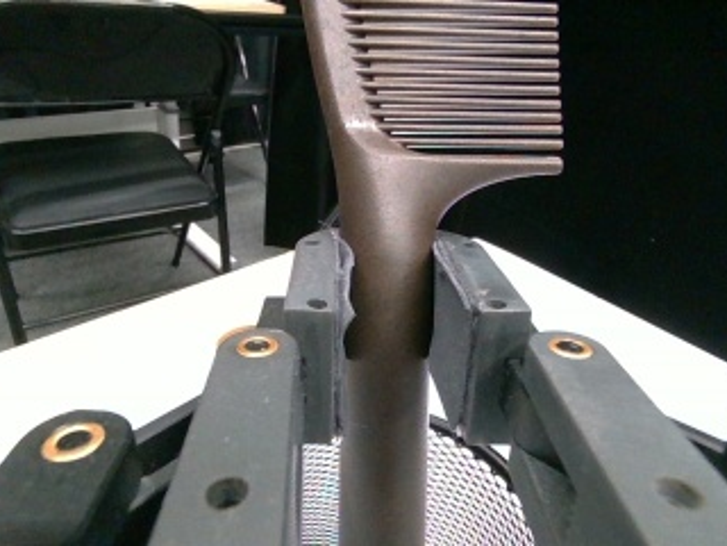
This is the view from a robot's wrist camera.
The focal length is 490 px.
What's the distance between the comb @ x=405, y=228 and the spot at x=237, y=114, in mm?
2327 millimeters

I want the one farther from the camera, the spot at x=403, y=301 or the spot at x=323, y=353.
The spot at x=403, y=301

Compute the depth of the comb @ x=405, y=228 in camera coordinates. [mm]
98 millimeters

